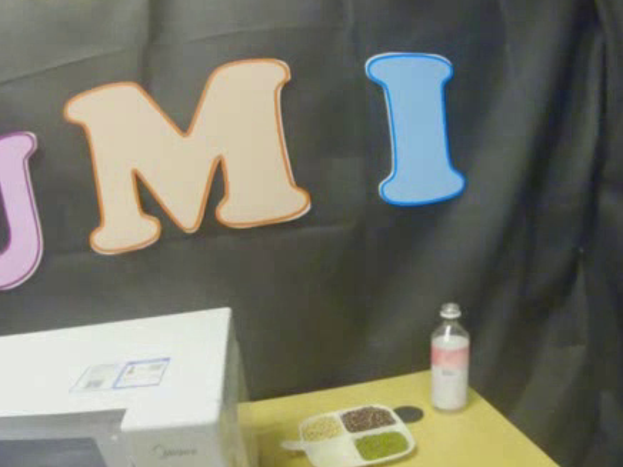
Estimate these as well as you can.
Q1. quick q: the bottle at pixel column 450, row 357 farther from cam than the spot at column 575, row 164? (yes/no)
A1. no

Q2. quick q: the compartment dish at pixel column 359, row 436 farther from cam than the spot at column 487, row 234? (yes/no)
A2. no

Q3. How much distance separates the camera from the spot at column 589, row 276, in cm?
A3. 82.8cm

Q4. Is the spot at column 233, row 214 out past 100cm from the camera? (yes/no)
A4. no

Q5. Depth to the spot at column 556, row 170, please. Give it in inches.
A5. 31.6in

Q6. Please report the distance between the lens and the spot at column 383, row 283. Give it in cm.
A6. 79.1cm

